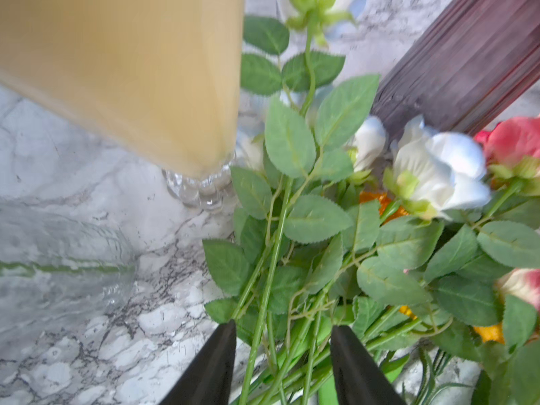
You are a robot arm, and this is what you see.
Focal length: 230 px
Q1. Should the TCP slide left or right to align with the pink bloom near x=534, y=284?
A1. right

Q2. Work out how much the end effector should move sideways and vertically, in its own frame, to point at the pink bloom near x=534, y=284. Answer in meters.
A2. 0.186 meters to the right, 0.035 meters down

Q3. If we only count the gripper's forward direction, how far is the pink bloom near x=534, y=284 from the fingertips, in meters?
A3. 0.062 meters

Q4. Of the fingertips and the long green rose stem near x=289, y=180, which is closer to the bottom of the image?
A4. the fingertips

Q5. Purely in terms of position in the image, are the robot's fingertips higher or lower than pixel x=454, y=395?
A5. higher

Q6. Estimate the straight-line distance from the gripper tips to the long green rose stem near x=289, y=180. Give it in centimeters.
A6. 9.8 centimeters

